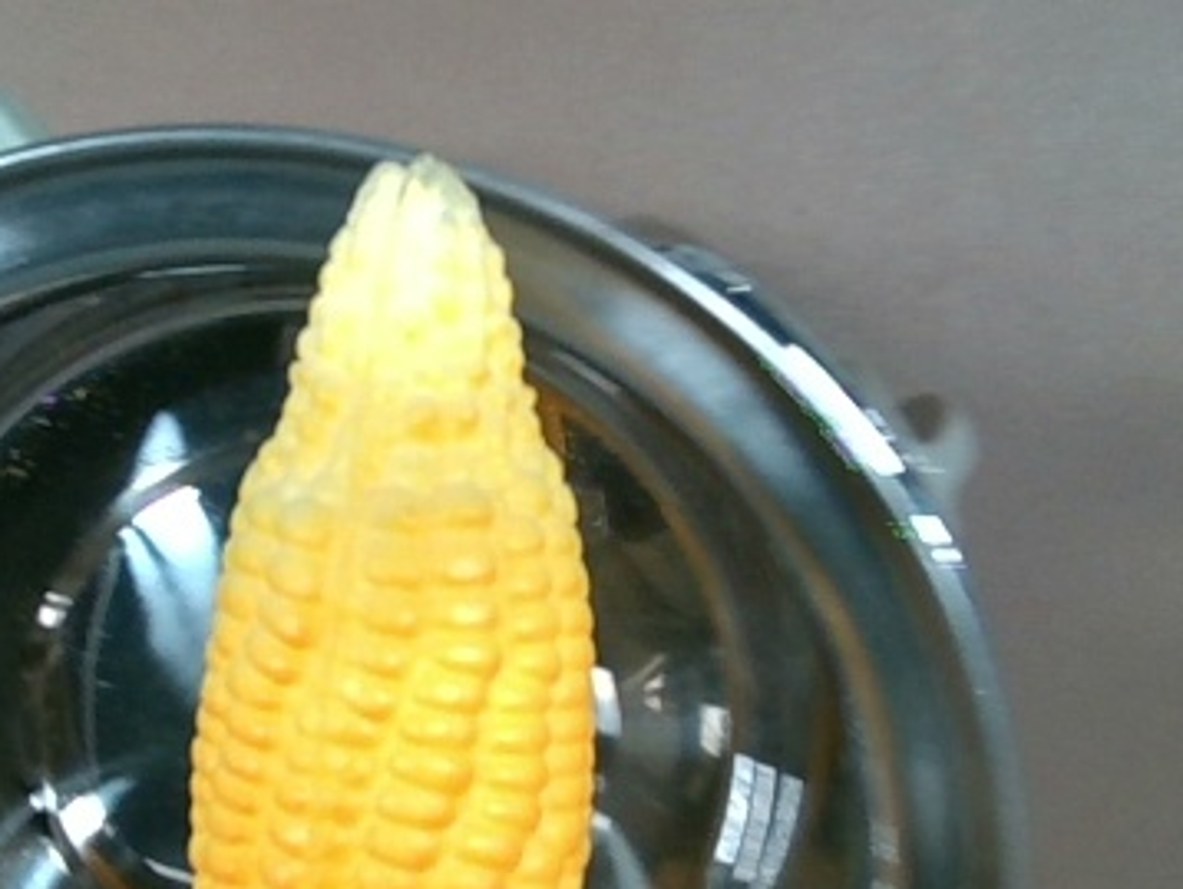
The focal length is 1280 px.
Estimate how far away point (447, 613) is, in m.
0.12
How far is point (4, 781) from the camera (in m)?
0.29
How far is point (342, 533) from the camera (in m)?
0.12
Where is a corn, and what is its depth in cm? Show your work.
Position in the image: (391, 758)
Opposite edges: (196, 740), (589, 740)
Size in the image = 589 - 196 = 393 px
True size ≈ 4.0 cm
Depth = focal length * true size / size in the image = 1280 * 4.0 / 393 = 13.0 cm
